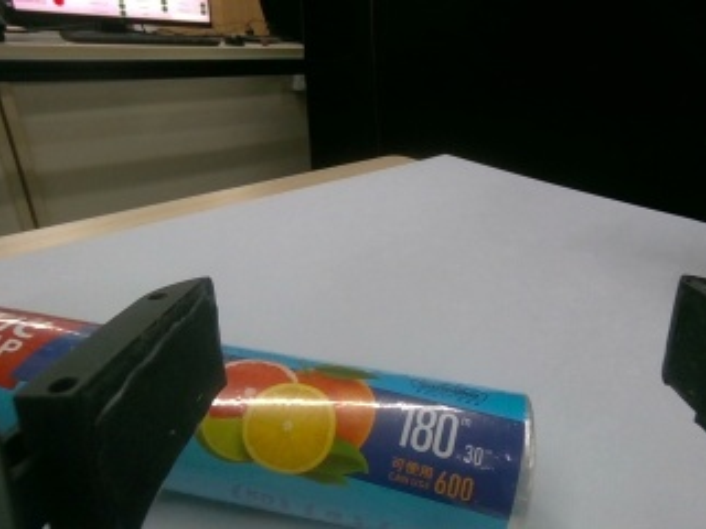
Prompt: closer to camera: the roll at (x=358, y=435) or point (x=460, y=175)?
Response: The roll at (x=358, y=435) sits closer.

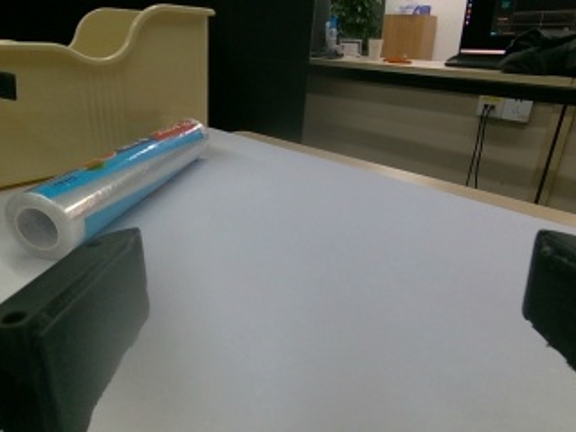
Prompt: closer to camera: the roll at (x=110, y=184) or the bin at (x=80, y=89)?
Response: The roll sits closer.

